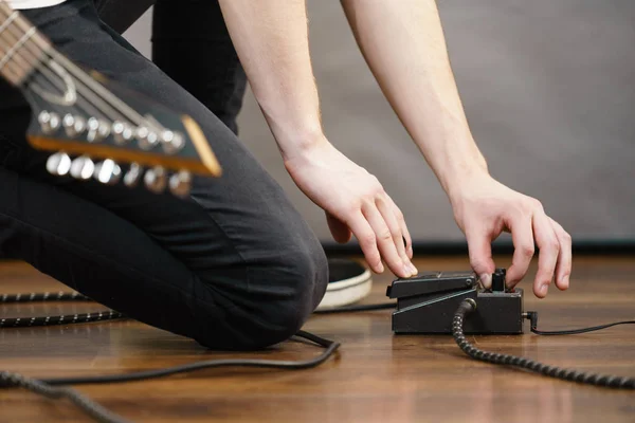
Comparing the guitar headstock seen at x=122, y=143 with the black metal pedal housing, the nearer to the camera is the guitar headstock.
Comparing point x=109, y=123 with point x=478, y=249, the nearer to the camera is point x=109, y=123.
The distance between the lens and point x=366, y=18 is 4.7 ft.
